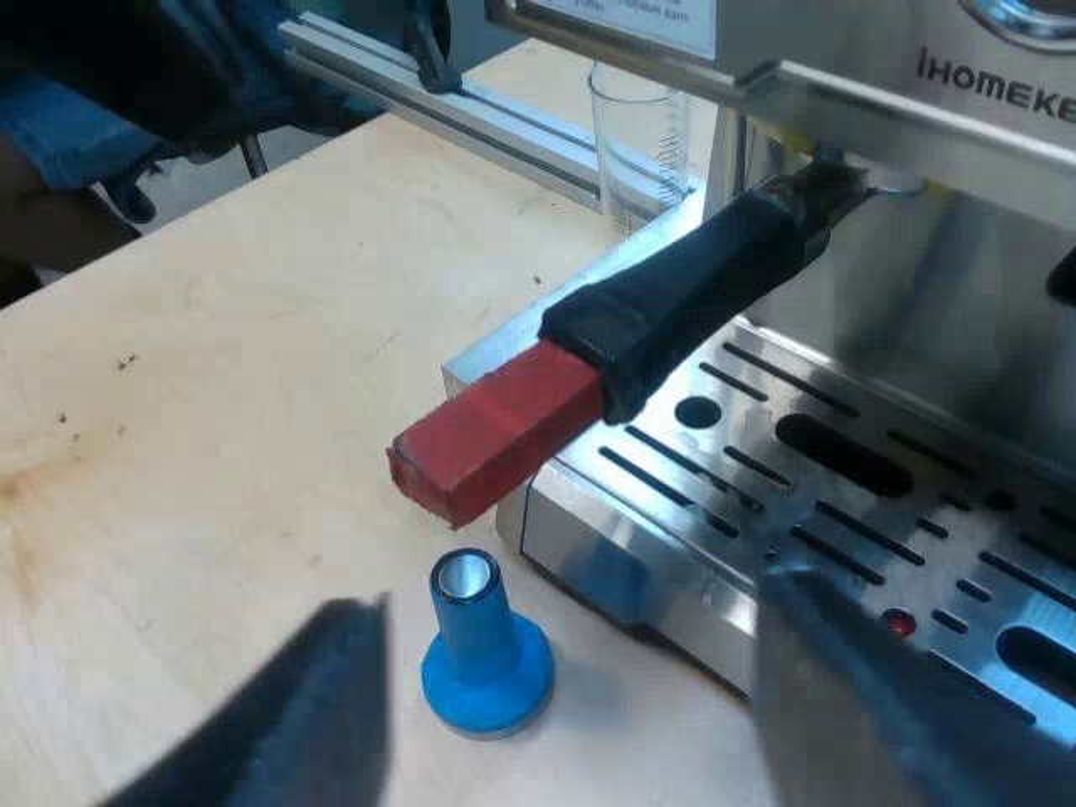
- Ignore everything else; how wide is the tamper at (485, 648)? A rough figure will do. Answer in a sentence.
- A gripper closing on the tamper at (485, 648) needs an opening of about 0.05 m.
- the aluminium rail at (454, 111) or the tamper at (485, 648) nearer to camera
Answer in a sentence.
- From the camera's viewpoint, the closer of the aluminium rail at (454, 111) and the tamper at (485, 648) is the tamper.
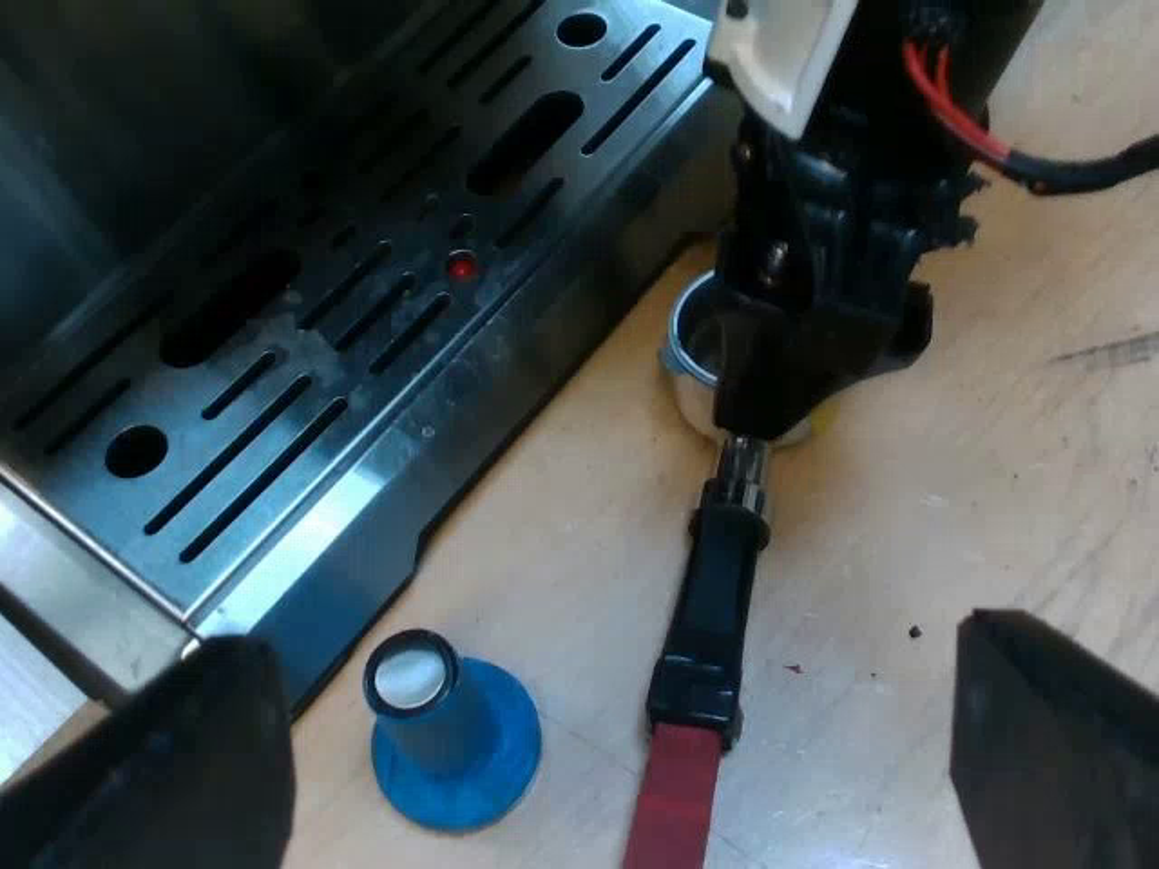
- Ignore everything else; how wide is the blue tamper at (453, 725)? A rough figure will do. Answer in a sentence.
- A gripper closing on the blue tamper at (453, 725) needs an opening of about 0.05 m.
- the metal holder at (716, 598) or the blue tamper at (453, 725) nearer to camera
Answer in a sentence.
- From the camera's viewpoint, the closer of the metal holder at (716, 598) and the blue tamper at (453, 725) is the blue tamper.
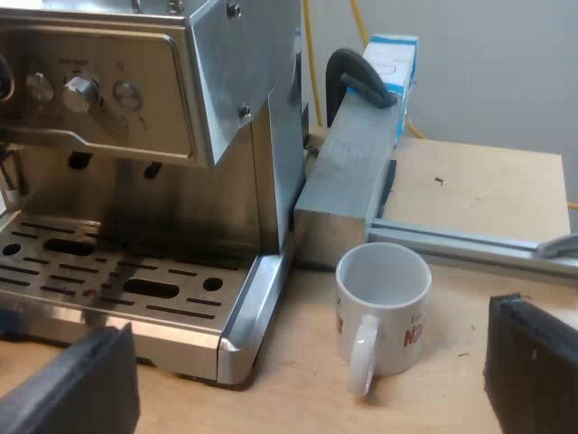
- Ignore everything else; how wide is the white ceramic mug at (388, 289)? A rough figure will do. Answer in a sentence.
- A gripper closing on the white ceramic mug at (388, 289) needs an opening of about 0.08 m.
